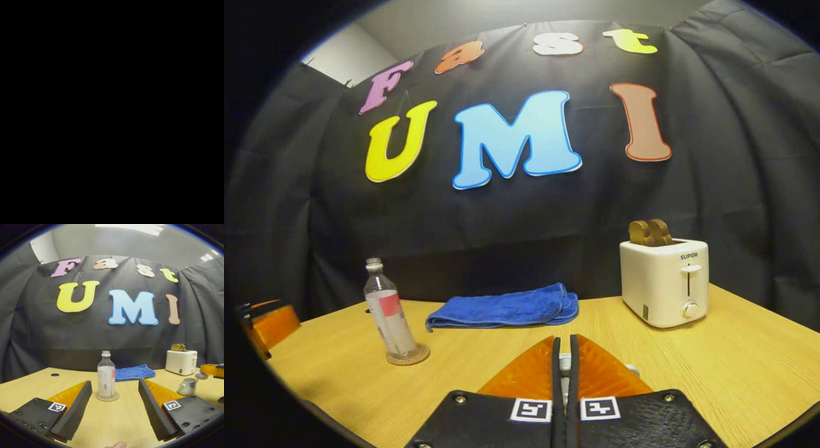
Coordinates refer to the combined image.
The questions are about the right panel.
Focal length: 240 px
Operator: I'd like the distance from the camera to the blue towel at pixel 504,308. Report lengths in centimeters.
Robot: 49.7 cm
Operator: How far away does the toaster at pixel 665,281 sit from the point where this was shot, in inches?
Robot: 12.0 in
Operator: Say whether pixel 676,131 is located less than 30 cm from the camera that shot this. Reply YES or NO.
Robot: NO
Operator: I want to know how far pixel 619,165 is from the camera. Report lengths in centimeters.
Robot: 54.8 cm
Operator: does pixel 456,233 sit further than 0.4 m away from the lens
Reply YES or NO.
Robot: YES
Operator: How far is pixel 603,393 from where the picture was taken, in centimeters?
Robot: 6.6 cm
